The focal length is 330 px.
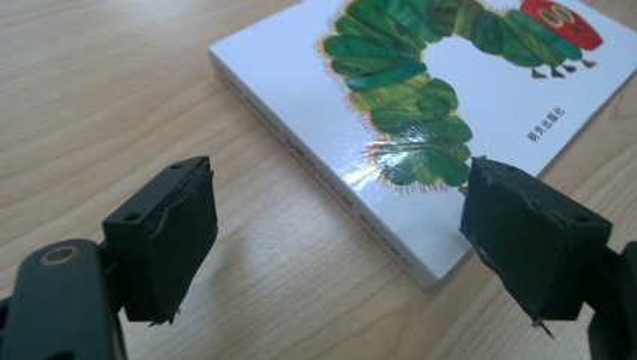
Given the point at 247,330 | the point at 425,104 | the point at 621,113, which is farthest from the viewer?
the point at 621,113

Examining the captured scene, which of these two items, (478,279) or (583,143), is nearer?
(478,279)

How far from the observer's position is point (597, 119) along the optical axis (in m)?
0.152

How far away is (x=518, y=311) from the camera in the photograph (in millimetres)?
111

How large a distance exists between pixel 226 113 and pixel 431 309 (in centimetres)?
11.2

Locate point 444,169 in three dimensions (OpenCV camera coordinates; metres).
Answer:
(0.045, -0.004, 0.117)

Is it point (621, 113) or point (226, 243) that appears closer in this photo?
point (226, 243)

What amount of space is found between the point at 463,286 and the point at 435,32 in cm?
11.4

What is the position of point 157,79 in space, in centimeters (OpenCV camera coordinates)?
(-7.4, -4.7, 15.1)

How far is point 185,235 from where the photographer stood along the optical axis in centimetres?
7.4

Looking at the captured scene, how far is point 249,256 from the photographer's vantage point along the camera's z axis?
0.378 feet

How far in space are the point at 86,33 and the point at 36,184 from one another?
84mm

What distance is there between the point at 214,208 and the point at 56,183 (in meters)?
0.079

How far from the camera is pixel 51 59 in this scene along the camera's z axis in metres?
0.153

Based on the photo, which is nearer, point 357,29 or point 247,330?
point 247,330

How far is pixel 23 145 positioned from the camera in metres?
0.132

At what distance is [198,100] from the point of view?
14.6 centimetres

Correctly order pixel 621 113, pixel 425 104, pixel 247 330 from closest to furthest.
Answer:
pixel 247 330 < pixel 425 104 < pixel 621 113

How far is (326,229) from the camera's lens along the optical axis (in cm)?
12.1

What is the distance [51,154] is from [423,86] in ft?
0.503

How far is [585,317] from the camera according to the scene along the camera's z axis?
4.31 inches

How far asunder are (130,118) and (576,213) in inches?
6.12

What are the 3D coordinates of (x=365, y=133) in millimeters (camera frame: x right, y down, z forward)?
(17, -17, 122)
